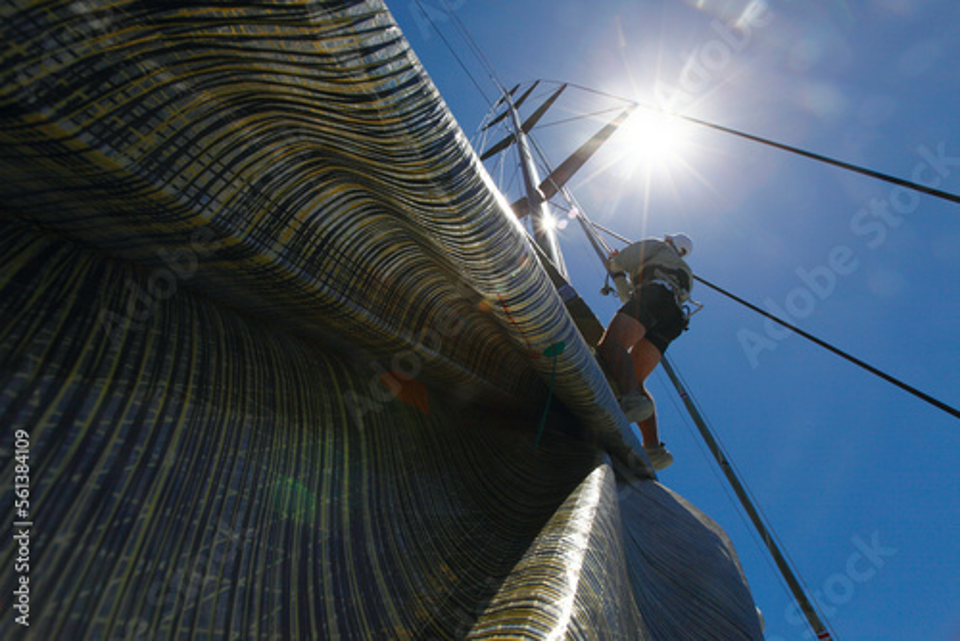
**Question:** Does a 0.64 m opening suffice to grasp the man climbing mast at 646,327 across its width?
**Answer:** Yep

**Question:** How far into the scene is the man climbing mast at 646,327, counting from the camera (metres)?
**Answer:** The camera is 3.37 m from the man climbing mast at 646,327.

